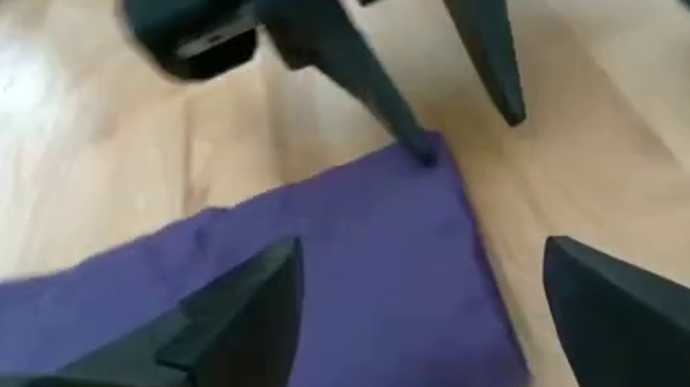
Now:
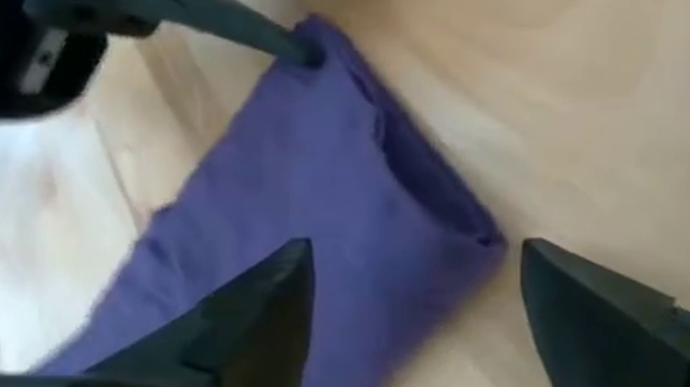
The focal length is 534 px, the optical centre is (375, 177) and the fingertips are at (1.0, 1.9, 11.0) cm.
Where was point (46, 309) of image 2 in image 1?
[40, 234]
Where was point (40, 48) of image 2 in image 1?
[218, 30]
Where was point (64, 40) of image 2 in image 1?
[240, 33]
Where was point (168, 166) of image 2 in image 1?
[244, 175]
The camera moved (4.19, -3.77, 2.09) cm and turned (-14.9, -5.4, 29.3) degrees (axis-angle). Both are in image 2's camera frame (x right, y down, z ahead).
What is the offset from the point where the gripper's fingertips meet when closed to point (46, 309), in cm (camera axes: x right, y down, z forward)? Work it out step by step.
In image 1: (40, 234)
Lens distortion: small
Corrected for the turn = (40, 234) rotated by (14.9, 5.4, -29.3) degrees = (144, 234)
Parallax in x = 144 − 46 = 98 px
Pixels from centre = 144 − 375 = -231 px
Depth = (focal length × move right − pixels from centre × move ahead) ÷ parallax = (534 × 4.19 − (-231) × 2.09) ÷ 98 = (2237.46 − (-482.79)) ÷ 98 = 2720.25 ÷ 98 = 27.8 cm
Right of the camera ≈ -17.3 cm
Down from the camera ≈ 7.0 cm
Offset = (right, down, depth) − fingertips = (-17.3, 7.0, 27.8) − (1.0, 1.9, 11.0) = (-18.3, 5.1, 16.8) cm
Between the fingers? no
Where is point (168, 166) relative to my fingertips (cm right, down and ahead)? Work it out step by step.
In image 1: (244, 175)
Lens distortion: small
Corrected for the turn = (244, 175) rotated by (14.9, 5.4, -29.3) degrees = (273, 93)
Parallax in x = 273 − 168 = 105 px
Pixels from centre = 273 − 375 = -102 px
Depth = (focal length × move right − pixels from centre × move ahead) ÷ parallax = (534 × 4.19 − (-102) × 2.09) ÷ 105 = (2237.46 − (-213.18)) ÷ 105 = 2450.64 ÷ 105 = 23.3 cm
Right of the camera = (x − centre x) × depth ÷ focal length = (168 − 375) × 23.3 ÷ 534 = -9.0 cm
Down from the camera = (y − centre y) × depth ÷ focal length = (166 − 177) × 23.3 ÷ 534 = -0.5 cm
Offset = (right, down, depth) − fingertips = (-9.0, -0.5, 23.3) − (1.0, 1.9, 11.0) = (-10.0, -2.4, 12.3) cm
Between the fingers? no
